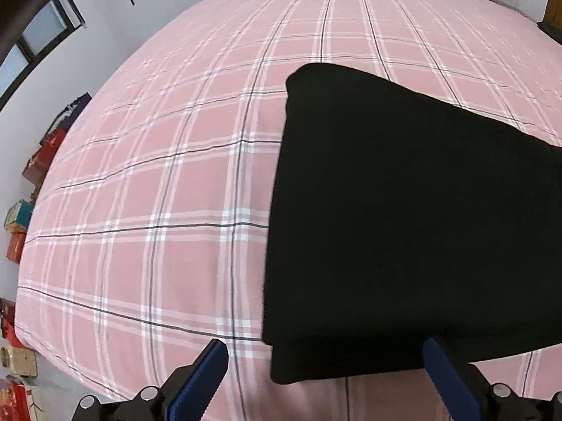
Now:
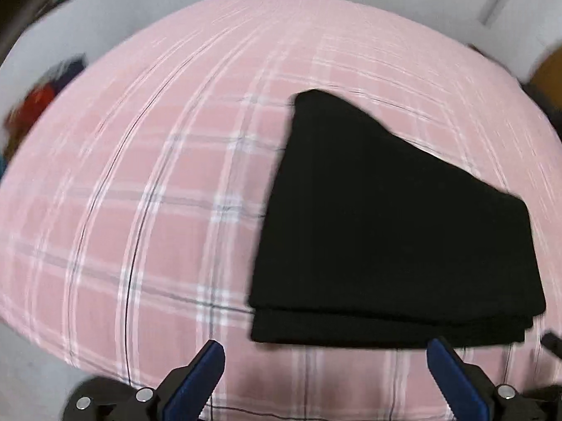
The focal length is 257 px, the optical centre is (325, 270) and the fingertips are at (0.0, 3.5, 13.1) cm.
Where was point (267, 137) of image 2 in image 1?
[270, 132]
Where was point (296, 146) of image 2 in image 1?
[294, 133]
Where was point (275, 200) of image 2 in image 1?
[277, 204]
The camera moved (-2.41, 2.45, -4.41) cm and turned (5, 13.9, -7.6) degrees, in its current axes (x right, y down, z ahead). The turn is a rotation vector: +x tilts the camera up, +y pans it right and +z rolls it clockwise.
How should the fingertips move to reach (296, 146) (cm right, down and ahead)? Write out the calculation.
Match in image 1: (294, 133)
Lens distortion: too large to triangulate
Estimated depth ≈ 26.3 cm
Right of the camera ≈ -3.2 cm
Down from the camera ≈ -14.0 cm
From the fingertips = (right, down, depth) - fingertips = (-3.2, -14.0, 26.3) - (0.0, 3.5, 13.1) = (-3.2, -17.5, 13.2) cm
Would closing now pinch that exact spot? no
